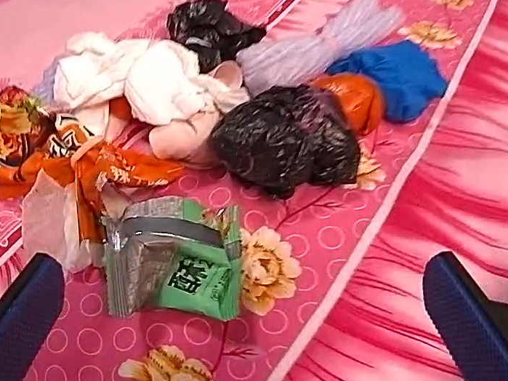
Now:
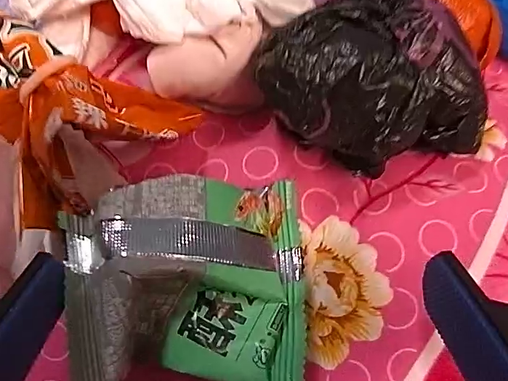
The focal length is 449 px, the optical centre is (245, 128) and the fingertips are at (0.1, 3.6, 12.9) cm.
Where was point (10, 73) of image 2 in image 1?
[62, 147]
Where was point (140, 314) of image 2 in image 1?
[147, 276]
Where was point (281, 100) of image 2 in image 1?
[224, 154]
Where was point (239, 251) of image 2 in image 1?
[203, 237]
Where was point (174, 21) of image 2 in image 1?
[165, 111]
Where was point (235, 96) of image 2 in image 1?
[203, 156]
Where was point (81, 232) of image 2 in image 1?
[114, 230]
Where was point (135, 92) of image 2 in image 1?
[140, 156]
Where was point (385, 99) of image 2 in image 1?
[283, 151]
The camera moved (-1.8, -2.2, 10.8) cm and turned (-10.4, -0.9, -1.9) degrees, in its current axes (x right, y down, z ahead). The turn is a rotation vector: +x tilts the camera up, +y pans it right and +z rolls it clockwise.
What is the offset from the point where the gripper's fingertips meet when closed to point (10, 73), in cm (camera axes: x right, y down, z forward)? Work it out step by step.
In image 1: (62, 147)
Lens distortion: too large to triangulate
Depth ≈ 15.2 cm
Right of the camera ≈ -8.9 cm
Down from the camera ≈ -2.1 cm
From the fingertips = (right, down, depth) − fingertips = (-8.9, -2.1, 15.2) − (0.1, 3.6, 12.9) = (-9.0, -5.7, 2.3) cm
Would the fingertips close on that exact spot? no
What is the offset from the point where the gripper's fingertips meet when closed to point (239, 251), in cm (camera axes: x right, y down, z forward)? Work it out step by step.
In image 1: (203, 237)
Lens distortion: small
Without the rotation = (203, 237) rotated by (10.4, 0.9, 1.9) degrees = (209, 152)
Disparity in y = 152 − 251 = -99 px
Pixels from centre = 152 − 128 = 24 px
Depth = (focal length × move down − pixels from centre × move ahead) ÷ disparity = (449 × (-2.2) − 24 × 10.8) ÷ (-99) = (-987.8 − 259.2) ÷ (-99) = -1247 ÷ (-99) = 12.6 cm
Right of the camera = (x − centre x) × depth ÷ focal length = (239 − 245) × 12.6 ÷ 449 = -0.2 cm
Down from the camera = (y − centre y) × depth ÷ focal length = (251 − 128) × 12.6 ÷ 449 = 3.5 cm
From the fingertips = (right, down, depth) − fingertips = (-0.2, 3.5, 12.6) − (0.1, 3.6, 12.9) = (-0.3, -0.1, -0.3) cm
Would the fingertips close on that exact spot? yes
